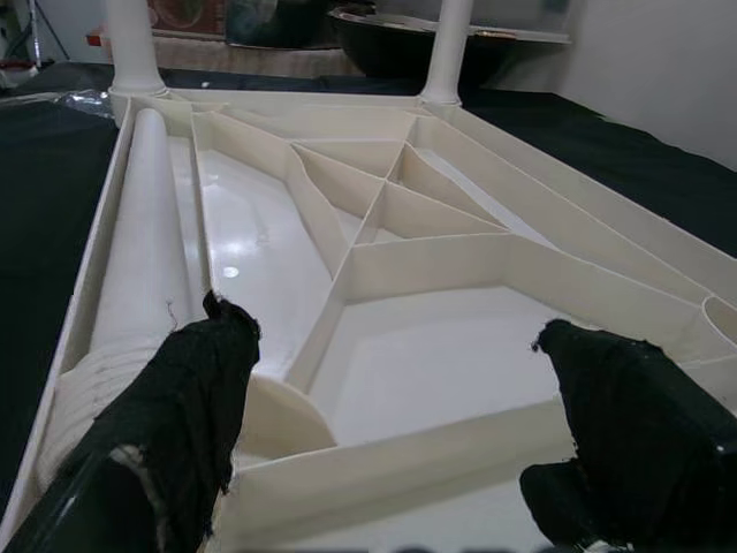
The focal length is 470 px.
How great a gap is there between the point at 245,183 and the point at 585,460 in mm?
314

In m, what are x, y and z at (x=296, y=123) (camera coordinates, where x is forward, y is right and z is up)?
(0.464, -0.076, 0.151)

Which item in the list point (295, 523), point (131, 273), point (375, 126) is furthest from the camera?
point (375, 126)

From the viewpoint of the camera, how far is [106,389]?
0.13m

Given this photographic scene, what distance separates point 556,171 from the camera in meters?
0.37

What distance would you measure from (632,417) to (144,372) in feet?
0.25

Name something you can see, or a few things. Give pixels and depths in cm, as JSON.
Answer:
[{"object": "loose leg", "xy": [138, 265], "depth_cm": 20.4}]

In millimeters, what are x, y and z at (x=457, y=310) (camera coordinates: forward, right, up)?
(252, 44, -17)

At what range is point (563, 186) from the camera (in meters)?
0.36

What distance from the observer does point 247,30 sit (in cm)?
94.1

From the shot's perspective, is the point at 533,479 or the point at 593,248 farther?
the point at 593,248

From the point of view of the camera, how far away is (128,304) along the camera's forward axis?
17.9 centimetres

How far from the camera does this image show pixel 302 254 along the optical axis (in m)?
0.28

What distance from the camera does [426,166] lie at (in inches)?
14.59

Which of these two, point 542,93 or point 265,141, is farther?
point 542,93

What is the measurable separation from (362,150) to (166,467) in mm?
343

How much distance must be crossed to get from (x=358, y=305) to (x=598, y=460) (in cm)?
17.1

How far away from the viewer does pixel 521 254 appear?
0.27 metres
